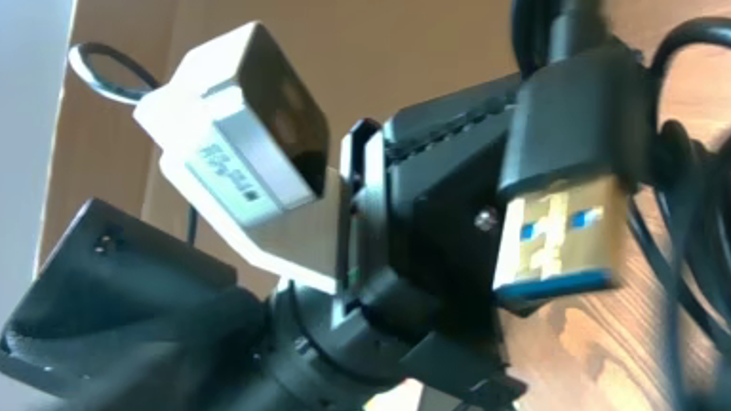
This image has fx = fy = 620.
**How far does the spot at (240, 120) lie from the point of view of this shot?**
Approx. 15.3 cm.

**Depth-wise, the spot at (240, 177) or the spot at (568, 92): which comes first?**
The spot at (568, 92).

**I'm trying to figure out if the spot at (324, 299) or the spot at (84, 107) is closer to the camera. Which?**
The spot at (324, 299).

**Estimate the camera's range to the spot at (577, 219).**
Approx. 12.0 cm.

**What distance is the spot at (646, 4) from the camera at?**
Approx. 69.9 cm.

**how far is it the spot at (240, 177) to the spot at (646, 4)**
Approx. 69.6 cm.

